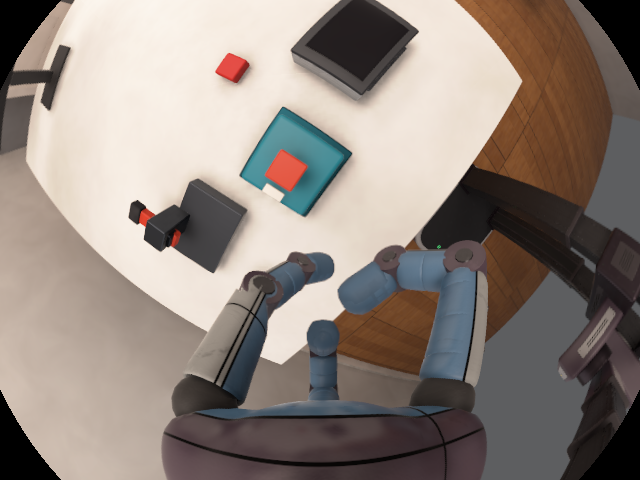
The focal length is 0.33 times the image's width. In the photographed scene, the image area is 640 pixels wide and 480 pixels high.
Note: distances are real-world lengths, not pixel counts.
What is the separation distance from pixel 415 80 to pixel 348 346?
1953 mm

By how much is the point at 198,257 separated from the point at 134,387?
1.024 meters

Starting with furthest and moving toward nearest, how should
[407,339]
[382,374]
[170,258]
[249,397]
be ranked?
[382,374], [407,339], [249,397], [170,258]

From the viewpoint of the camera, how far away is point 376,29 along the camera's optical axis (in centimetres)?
23.0

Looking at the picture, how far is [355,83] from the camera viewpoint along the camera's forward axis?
283 mm

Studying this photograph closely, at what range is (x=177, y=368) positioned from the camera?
2.931ft

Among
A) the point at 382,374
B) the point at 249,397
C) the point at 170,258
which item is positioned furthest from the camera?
the point at 382,374

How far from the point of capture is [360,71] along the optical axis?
0.271m

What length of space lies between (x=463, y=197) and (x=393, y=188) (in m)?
0.787

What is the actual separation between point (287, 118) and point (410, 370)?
278.2 cm

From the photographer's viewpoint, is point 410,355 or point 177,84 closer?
point 177,84

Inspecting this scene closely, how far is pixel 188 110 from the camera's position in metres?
0.335

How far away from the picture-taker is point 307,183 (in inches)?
13.49

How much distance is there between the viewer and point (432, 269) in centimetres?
7.3

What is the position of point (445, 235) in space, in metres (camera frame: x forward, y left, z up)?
(1.023, -0.685, 0.025)

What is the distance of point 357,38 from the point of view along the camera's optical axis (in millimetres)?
241

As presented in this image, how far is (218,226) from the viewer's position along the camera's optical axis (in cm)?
41.3

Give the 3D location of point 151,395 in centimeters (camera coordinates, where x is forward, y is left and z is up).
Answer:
(65.4, 89.3, -82.5)

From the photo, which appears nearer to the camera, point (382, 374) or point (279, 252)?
point (279, 252)

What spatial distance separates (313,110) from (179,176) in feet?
1.077

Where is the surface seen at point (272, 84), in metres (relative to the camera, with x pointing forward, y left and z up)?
(0.329, 0.092, 0.302)

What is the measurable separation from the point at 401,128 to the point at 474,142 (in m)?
0.201

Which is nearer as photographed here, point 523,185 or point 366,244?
point 366,244
